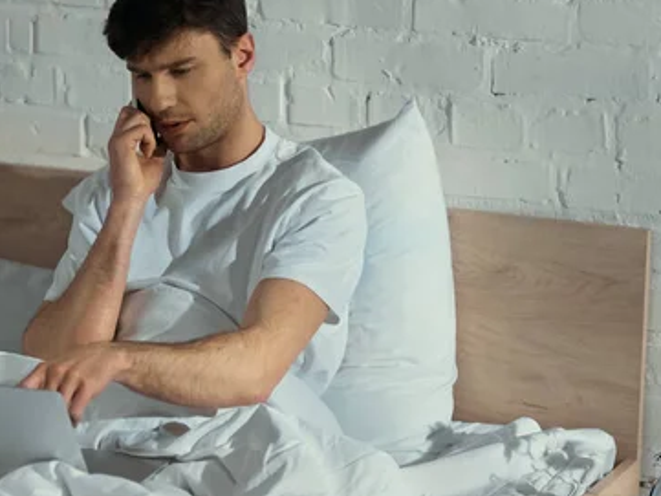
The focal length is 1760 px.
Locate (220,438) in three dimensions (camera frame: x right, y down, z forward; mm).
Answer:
(-133, 230, 2124)

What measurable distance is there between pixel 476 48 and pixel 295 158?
38cm

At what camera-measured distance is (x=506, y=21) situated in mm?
2726

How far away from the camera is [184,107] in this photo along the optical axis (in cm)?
252

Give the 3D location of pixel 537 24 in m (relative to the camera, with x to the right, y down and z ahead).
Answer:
(0.32, -0.34, 2.71)

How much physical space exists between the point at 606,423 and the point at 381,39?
70 cm

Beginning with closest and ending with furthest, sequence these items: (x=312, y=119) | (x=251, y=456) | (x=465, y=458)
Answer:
(x=251, y=456)
(x=465, y=458)
(x=312, y=119)

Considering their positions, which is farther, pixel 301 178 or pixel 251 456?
pixel 301 178

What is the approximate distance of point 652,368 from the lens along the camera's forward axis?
8.89 feet

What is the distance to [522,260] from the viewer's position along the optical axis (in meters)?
2.73

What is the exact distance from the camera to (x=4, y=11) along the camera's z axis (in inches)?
123

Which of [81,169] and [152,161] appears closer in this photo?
[152,161]

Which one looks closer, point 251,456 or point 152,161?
point 251,456

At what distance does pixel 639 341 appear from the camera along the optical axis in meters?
2.66

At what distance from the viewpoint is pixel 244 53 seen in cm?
258

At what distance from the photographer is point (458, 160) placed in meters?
2.80

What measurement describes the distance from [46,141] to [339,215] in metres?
0.83

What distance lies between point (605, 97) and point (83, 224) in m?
0.81

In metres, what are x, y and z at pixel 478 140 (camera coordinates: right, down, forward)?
(0.23, -0.17, 2.78)

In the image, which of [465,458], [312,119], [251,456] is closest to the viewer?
[251,456]

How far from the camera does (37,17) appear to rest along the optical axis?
122 inches

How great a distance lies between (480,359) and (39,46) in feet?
3.19

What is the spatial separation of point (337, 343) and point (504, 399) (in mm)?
363
